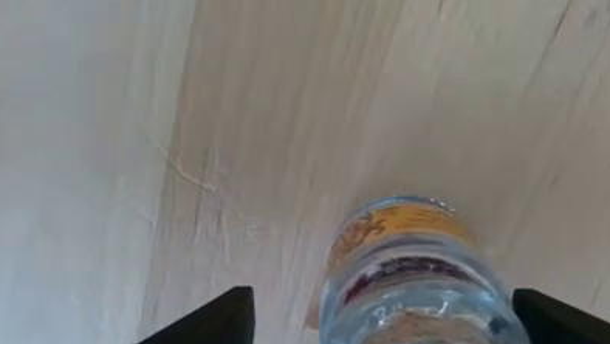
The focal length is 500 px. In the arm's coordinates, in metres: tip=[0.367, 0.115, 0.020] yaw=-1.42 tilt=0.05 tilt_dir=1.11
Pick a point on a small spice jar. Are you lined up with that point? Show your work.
Small spice jar: pixel (421, 343)
Going straight down, the gripper lands at: (389, 310)
Offset right in the image: about 0.003 m
Offset up in the image: about 0.010 m (measured parallel to the ground, though from here the point appears below the landing spot)
Image right, in the arm's axes = (cos(yaw), sin(yaw)) = (cos(-1.42), sin(-1.42)) = (0.150, -0.989)
Image up, in the arm's axes = (-sin(yaw), cos(yaw)) = (0.989, 0.150)
Move = offset right * image right + offset up * image up = 0.003 * (0.150, -0.989) + 0.010 * (0.989, 0.150) = (0.010, -0.001) m
Target = tip + move = (0.367, 0.115) + (0.010, -0.001) = (0.377, 0.114) m
Length of the move = sqrt(0.010^2 + (-0.001)^2) = 0.010 m
Lined up (within 0.02 m)? 0.010 < 0.02, so yes
